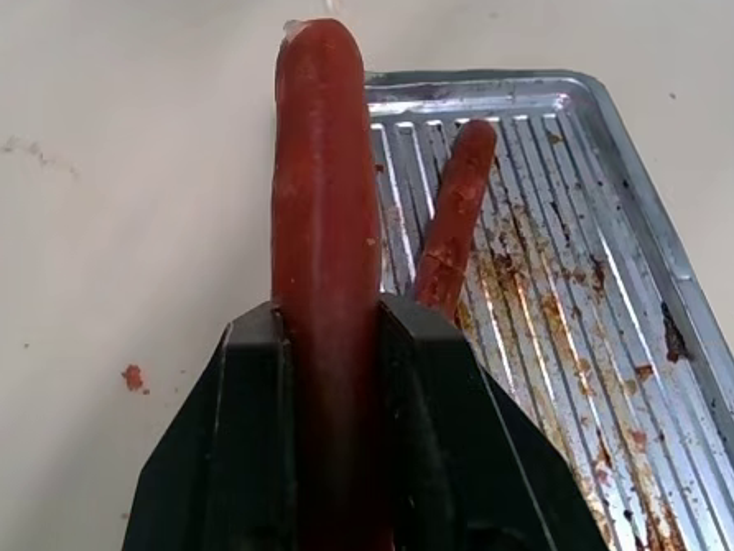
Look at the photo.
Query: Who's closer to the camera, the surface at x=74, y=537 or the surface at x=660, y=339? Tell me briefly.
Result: Closer: the surface at x=74, y=537
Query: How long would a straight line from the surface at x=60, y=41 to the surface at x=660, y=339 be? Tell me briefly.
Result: Approximately 23.5 centimetres.
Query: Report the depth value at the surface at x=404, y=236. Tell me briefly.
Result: Looks like 22.6 centimetres.
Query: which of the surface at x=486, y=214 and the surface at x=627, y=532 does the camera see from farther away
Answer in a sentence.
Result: The surface at x=486, y=214 is farther.
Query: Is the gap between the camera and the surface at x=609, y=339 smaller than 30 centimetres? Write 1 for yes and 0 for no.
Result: 1
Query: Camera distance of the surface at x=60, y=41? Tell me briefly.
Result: Close to 22.5 centimetres.
